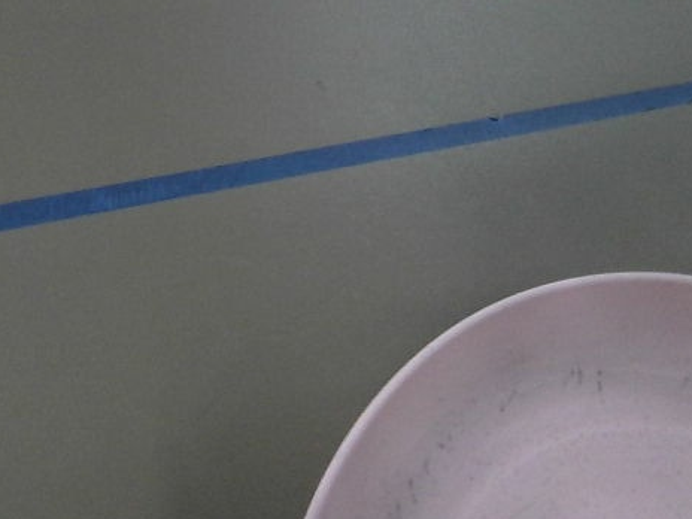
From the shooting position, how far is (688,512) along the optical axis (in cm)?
20.4

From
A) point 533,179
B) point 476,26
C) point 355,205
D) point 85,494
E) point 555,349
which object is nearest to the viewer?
point 85,494

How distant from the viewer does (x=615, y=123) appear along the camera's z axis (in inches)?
11.35

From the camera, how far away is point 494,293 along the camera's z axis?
0.787 feet

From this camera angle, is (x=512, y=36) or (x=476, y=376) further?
(x=512, y=36)

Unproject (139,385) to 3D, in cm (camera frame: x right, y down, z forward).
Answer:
(-6.1, 3.8, 20.3)

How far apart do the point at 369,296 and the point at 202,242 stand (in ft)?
0.191

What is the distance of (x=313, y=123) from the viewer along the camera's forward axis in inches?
10.25

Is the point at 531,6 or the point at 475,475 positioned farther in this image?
the point at 531,6

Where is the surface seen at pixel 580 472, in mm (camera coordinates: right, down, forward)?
(67, 61, 204)

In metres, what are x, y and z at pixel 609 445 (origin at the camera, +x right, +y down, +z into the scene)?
(0.077, 0.055, 0.209)

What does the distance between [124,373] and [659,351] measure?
160mm

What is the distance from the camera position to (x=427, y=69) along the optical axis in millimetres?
284

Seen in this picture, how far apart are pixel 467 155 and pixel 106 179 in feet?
0.434

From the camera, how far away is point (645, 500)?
204 millimetres

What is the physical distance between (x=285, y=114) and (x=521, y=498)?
154 millimetres

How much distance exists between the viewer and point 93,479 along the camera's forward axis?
188 mm

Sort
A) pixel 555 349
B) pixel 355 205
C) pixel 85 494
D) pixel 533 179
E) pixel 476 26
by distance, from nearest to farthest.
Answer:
1. pixel 85 494
2. pixel 555 349
3. pixel 355 205
4. pixel 533 179
5. pixel 476 26

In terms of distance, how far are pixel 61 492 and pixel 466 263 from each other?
147 millimetres

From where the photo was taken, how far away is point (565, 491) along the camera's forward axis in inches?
7.88

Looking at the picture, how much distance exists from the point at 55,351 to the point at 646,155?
0.757ft

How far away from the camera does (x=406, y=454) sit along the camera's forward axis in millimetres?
185

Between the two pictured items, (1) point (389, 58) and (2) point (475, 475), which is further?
(1) point (389, 58)
